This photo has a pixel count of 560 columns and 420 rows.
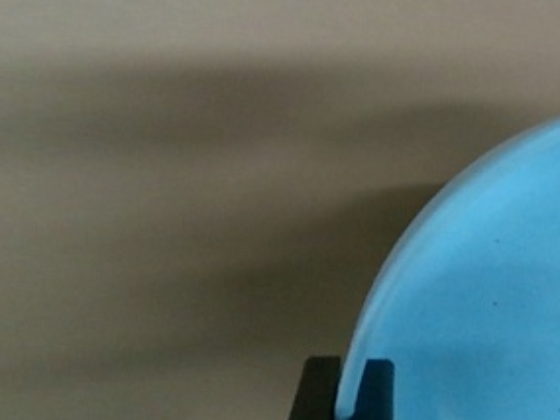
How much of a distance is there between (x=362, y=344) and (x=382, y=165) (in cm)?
13.4

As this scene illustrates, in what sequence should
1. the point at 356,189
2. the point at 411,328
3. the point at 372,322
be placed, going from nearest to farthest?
the point at 372,322 → the point at 411,328 → the point at 356,189

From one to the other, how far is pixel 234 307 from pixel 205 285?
0.014 metres

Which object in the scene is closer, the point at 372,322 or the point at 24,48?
the point at 372,322

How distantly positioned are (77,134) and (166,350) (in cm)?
8.3

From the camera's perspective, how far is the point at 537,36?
265 millimetres

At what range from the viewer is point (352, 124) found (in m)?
0.266

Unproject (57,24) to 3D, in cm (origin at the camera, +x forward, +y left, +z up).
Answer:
(24.4, 6.8, 5.8)

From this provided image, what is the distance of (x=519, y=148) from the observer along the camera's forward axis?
0.481 feet

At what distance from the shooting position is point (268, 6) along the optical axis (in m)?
0.250

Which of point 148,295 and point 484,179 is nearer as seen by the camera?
point 484,179

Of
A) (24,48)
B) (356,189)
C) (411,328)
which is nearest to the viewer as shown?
(411,328)

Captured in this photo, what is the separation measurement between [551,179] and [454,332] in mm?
42

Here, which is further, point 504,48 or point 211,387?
point 211,387

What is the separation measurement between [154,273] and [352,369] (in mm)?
141

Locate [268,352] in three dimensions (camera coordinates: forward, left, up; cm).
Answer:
(29.0, 0.3, -5.1)

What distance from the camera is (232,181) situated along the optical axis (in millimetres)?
267

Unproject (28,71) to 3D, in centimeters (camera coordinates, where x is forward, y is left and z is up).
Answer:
(24.7, 7.8, 4.4)

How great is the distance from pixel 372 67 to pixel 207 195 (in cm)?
7.2

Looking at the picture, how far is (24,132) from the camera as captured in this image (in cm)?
25.3

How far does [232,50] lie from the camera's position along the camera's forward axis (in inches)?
9.96

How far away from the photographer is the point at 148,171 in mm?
263

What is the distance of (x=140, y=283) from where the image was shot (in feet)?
0.903
